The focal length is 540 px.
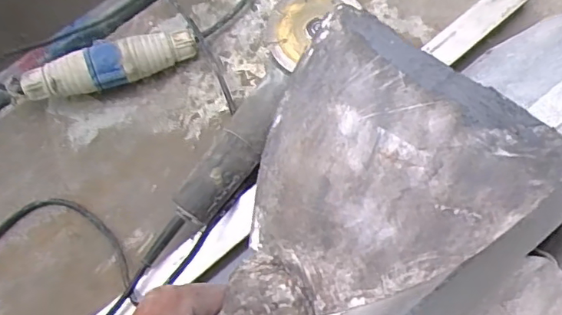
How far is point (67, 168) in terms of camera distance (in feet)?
2.118

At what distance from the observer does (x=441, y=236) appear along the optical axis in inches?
6.77

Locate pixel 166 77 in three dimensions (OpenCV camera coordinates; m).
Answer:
(-0.143, -0.100, 0.672)

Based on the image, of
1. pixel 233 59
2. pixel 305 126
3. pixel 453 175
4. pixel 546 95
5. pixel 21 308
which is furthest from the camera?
pixel 233 59

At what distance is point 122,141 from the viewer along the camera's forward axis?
2.136ft

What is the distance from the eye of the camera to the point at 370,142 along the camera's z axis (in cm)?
18.6

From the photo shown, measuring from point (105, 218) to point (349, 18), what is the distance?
500 mm

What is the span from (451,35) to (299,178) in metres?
0.523

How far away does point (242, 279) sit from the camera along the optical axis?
185 mm

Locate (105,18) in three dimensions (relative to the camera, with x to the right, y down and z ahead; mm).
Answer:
(-263, -209, 806)

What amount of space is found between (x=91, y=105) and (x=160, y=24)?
0.136 metres

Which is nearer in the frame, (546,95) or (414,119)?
(414,119)

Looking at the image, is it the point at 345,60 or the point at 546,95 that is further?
the point at 546,95

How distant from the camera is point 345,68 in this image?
0.195 metres

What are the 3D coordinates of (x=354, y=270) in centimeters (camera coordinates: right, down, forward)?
(2.4, 3.8, 18.0)

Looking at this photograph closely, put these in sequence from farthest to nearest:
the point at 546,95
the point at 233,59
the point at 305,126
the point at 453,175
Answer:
1. the point at 233,59
2. the point at 546,95
3. the point at 305,126
4. the point at 453,175

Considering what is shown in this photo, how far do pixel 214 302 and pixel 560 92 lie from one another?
0.393m

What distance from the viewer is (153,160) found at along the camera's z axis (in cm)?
64.7

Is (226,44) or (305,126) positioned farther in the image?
(226,44)

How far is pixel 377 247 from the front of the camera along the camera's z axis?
0.179 metres

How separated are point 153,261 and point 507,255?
42.0 cm

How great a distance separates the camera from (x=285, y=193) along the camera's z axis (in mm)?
193

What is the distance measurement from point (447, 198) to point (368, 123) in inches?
1.47
